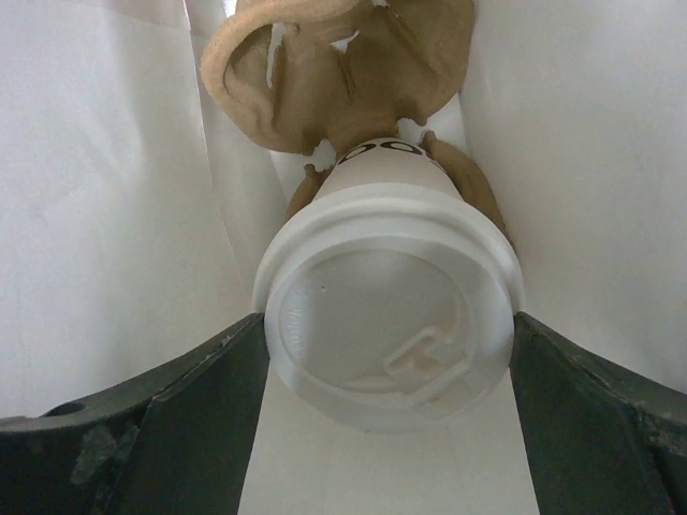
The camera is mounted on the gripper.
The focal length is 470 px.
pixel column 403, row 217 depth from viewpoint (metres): 0.12
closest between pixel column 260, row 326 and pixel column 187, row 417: pixel column 187, row 417
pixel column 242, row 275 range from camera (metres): 0.28
